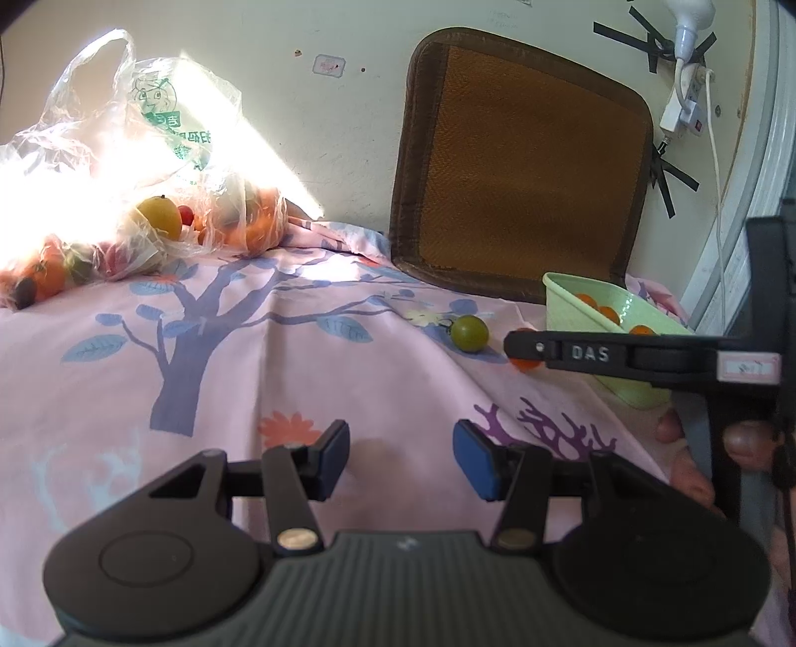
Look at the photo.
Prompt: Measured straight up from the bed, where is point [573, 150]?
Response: 0.186 m.

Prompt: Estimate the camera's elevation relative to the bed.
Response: 0.130 m.

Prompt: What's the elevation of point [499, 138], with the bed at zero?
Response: 0.164 m.

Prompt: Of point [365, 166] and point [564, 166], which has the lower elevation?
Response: Point [365, 166].

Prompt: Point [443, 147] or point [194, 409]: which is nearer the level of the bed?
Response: Point [194, 409].

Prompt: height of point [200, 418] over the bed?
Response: 0.000 m.

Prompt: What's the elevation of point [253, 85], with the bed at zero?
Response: 0.168 m.

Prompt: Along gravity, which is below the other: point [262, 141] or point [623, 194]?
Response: Point [262, 141].

